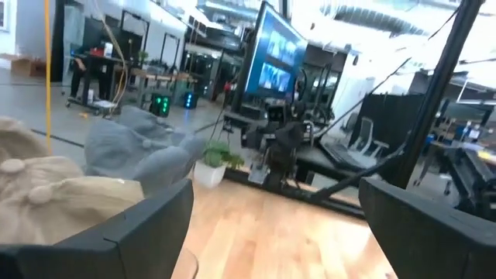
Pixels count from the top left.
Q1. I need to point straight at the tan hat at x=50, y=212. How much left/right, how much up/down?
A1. left by 18.2cm, down by 7.4cm

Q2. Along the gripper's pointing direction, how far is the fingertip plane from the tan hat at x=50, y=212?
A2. 8.3cm

